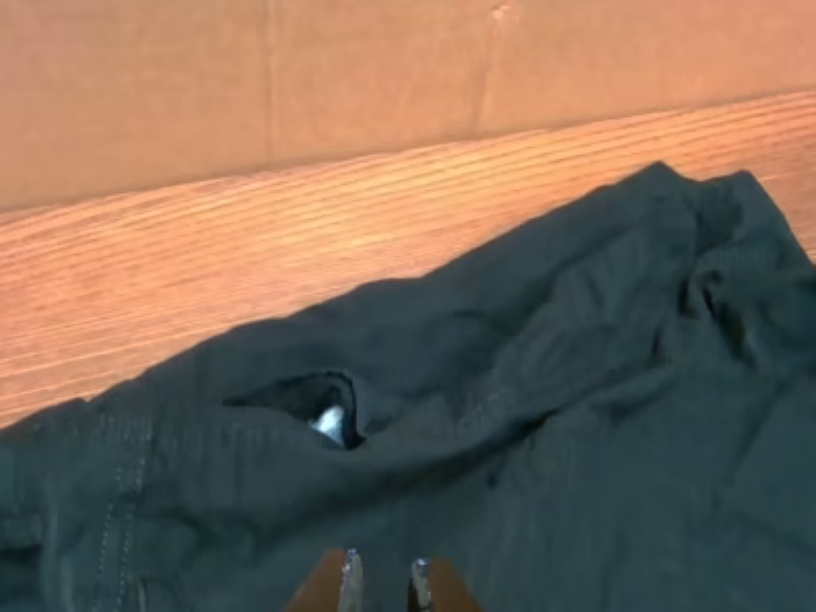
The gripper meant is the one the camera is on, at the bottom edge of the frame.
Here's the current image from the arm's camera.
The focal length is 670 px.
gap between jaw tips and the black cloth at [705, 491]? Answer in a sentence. The gap from the gripper tips to the black cloth is around 28.8 cm.
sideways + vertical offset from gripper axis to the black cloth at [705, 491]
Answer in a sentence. To line the gripper up with the black cloth at [705, 491] in its own frame, it should move 15.7 cm right and 13.9 cm down.
